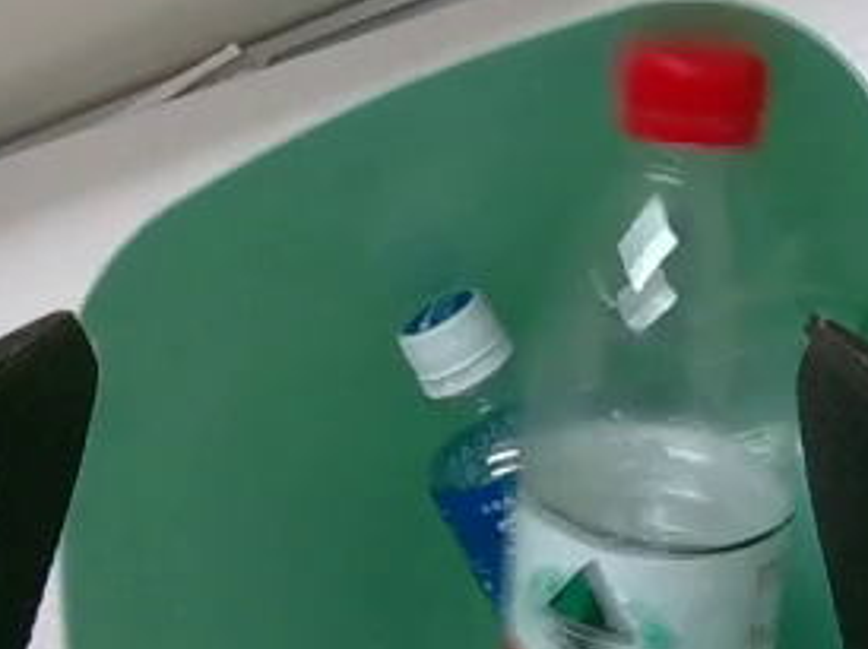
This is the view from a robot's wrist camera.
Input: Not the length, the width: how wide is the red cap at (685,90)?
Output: 3.0 cm.
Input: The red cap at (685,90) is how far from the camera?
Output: 26.0 cm.
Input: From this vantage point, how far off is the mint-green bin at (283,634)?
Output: 33.3 cm.
